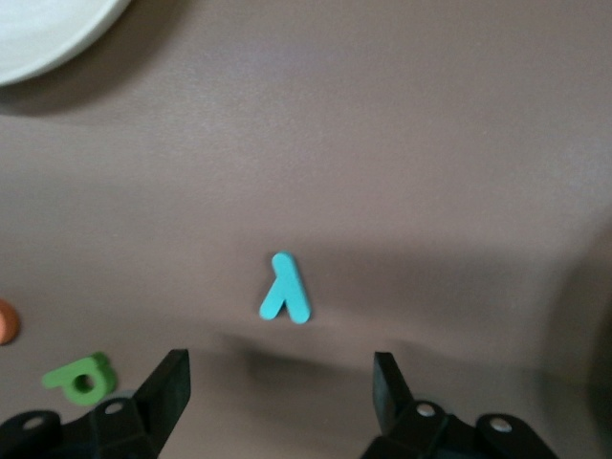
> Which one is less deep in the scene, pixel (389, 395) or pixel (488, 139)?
Pixel (389, 395) is closer.
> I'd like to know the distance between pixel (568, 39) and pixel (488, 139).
About 5.4 cm apart.
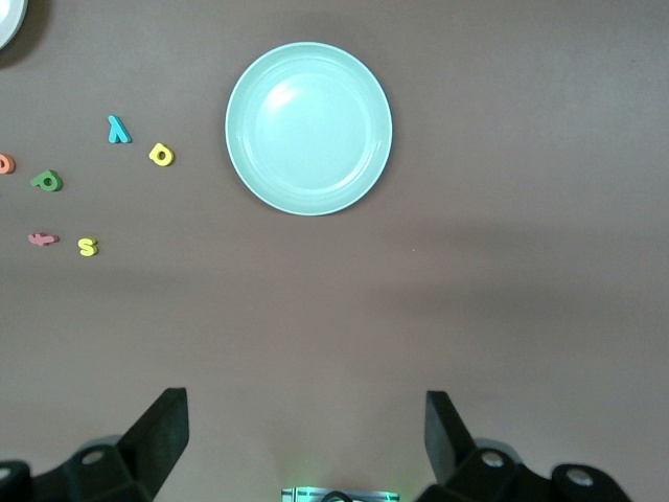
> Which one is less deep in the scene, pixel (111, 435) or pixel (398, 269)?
Pixel (398, 269) is closer.
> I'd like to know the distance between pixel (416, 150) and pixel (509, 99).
About 12.7 cm apart.
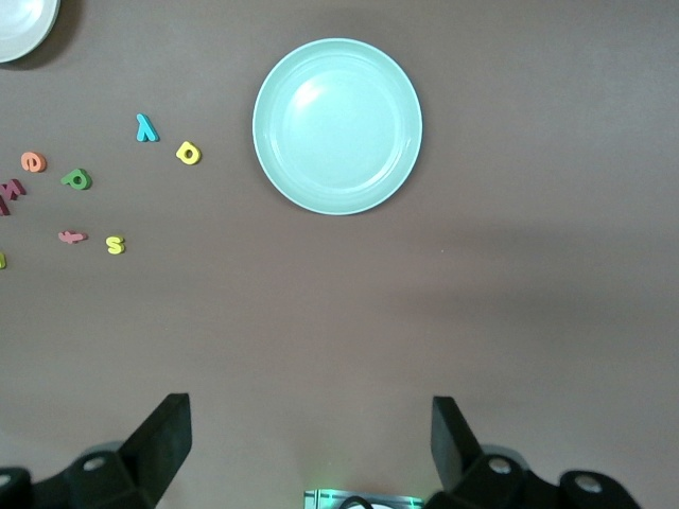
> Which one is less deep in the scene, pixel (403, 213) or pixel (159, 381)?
Pixel (403, 213) is closer.
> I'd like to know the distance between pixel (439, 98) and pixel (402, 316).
About 28.9 cm apart.
